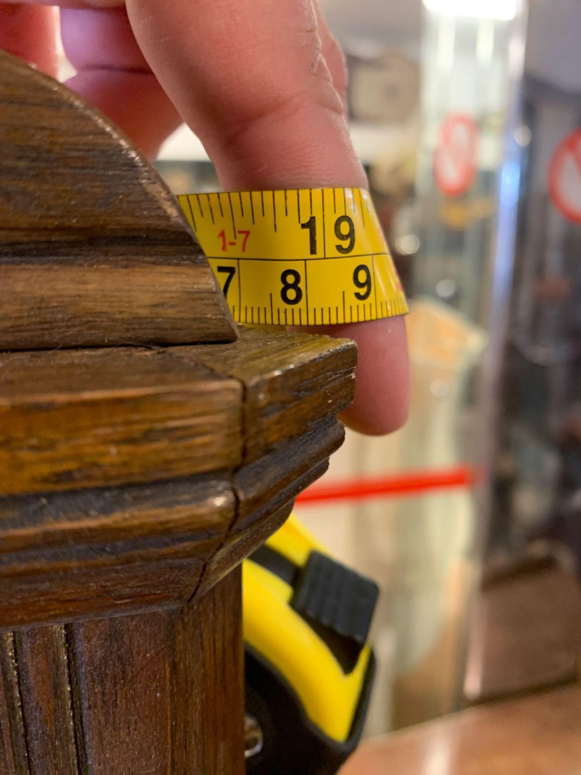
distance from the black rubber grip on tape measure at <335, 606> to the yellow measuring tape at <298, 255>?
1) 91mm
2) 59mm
2) 59mm
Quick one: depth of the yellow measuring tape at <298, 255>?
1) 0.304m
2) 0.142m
2) 0.142m
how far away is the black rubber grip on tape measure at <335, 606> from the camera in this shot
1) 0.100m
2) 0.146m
2) 0.146m
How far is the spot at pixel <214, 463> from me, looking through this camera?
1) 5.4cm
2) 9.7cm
2) 9.7cm
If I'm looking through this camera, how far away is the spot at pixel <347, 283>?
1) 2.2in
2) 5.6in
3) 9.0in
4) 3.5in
2) 5.6in
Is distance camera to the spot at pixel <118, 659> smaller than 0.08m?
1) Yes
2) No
2) No
